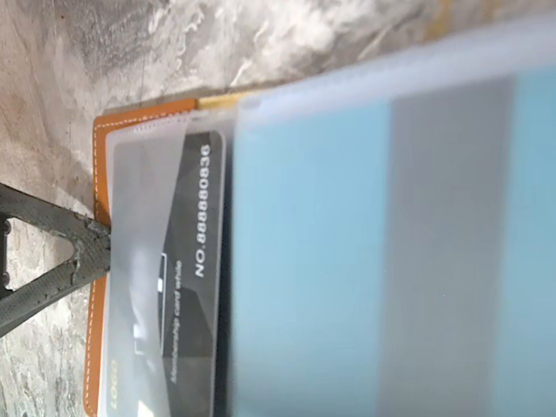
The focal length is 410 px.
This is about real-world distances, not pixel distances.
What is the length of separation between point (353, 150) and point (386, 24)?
2.3 centimetres

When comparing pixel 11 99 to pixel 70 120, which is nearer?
pixel 70 120

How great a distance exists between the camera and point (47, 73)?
0.167 metres

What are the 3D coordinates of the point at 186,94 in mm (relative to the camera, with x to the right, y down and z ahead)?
(-25, -28, 108)

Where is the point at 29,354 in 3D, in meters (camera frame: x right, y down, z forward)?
(-0.142, 0.080, 0.205)

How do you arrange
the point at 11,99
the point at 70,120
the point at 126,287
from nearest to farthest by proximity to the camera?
the point at 126,287 → the point at 70,120 → the point at 11,99

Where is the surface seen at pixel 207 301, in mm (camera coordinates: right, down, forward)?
(-16, 20, 91)

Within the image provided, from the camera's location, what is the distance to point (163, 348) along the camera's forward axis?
0.340ft

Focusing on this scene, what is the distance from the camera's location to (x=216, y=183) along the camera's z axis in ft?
0.293

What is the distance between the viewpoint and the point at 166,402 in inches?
4.05

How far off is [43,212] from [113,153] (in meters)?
0.036

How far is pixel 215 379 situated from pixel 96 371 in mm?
82

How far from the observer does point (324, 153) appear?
71 millimetres

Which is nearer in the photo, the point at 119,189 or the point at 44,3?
the point at 119,189

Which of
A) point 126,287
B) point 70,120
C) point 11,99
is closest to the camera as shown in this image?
point 126,287

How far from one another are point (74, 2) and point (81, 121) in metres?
0.043

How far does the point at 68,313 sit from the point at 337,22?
15.2 centimetres

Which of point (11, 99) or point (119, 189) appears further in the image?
point (11, 99)

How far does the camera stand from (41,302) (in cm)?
12.7

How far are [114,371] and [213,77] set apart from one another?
3.66 inches

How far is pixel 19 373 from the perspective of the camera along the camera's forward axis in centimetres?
21.8

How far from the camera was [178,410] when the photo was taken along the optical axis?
9.9 cm

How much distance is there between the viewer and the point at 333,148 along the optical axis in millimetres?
70
